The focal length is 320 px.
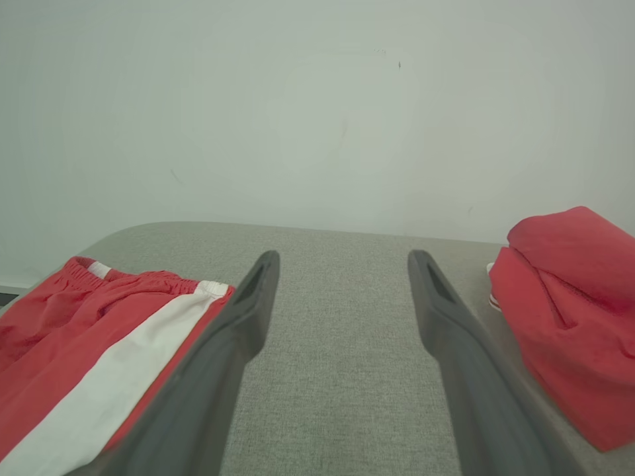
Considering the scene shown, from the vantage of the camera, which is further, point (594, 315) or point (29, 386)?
point (594, 315)

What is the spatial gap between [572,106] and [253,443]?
28.12 inches

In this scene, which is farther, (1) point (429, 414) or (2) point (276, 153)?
(2) point (276, 153)

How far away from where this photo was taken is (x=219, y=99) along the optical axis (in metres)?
0.587

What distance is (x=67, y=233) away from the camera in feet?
2.354

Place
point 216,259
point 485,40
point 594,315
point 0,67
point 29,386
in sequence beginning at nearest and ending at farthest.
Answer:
point 29,386, point 594,315, point 216,259, point 485,40, point 0,67

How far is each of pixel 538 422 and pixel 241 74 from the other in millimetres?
630

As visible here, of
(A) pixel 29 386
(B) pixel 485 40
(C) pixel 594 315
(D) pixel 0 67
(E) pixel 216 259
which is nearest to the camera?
(A) pixel 29 386

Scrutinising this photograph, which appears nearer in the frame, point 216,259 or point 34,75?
point 216,259

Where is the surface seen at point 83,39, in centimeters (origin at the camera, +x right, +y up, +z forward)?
(-40.3, 34.1, 56.4)

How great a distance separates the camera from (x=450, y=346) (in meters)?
0.071

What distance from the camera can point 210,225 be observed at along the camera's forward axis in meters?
0.503

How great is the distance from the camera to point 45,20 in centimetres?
55.6

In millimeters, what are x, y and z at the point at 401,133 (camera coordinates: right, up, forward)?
(155, 194, 586)

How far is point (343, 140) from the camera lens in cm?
59.8

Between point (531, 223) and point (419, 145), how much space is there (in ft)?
1.158

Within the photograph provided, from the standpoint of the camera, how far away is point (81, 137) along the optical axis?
63.1cm

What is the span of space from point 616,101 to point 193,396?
791 millimetres

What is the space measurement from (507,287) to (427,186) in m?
0.385

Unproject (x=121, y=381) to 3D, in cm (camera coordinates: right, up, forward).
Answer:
(-11.7, -8.6, 19.1)

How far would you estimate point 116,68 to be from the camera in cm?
57.8

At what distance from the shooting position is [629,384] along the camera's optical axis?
0.178 metres

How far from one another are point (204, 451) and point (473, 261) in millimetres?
412
